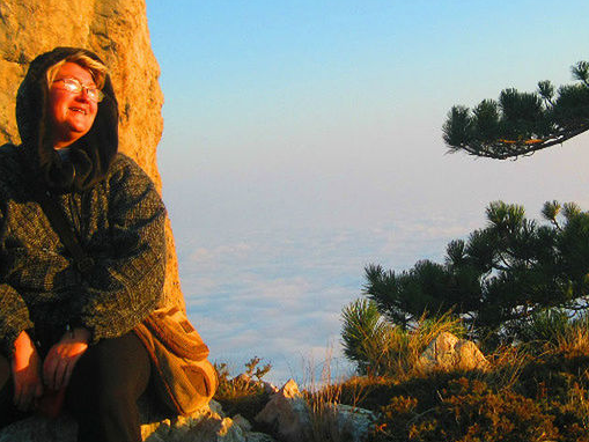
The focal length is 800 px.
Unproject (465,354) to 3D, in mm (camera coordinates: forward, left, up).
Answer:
(5138, -1112, -866)

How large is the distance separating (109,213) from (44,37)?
3155mm

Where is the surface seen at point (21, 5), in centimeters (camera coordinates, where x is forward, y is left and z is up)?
(657, 214, 172)

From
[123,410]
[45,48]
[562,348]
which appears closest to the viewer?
[123,410]

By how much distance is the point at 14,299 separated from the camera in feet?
12.5

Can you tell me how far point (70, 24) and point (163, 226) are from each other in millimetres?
3447

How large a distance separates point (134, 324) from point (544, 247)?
5015 millimetres

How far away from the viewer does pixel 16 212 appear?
3.90 meters

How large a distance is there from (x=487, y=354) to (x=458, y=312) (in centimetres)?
135

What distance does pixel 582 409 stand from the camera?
3.50 metres

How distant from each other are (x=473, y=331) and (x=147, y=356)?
165 inches

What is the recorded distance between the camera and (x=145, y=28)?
23.9ft

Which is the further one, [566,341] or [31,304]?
[566,341]

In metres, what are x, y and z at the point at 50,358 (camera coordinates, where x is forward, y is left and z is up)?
(3.69, 1.05, -0.59)

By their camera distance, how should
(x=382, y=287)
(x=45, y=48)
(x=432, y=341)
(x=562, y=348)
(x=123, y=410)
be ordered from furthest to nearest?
(x=382, y=287)
(x=45, y=48)
(x=432, y=341)
(x=562, y=348)
(x=123, y=410)

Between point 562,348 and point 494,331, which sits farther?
point 494,331

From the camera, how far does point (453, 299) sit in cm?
777

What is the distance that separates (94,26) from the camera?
6947 millimetres

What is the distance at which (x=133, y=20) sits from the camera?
23.3ft

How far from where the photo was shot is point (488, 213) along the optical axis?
8263 millimetres

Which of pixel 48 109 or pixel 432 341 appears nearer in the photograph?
pixel 48 109

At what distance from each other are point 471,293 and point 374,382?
3272 mm

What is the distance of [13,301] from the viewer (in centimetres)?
381
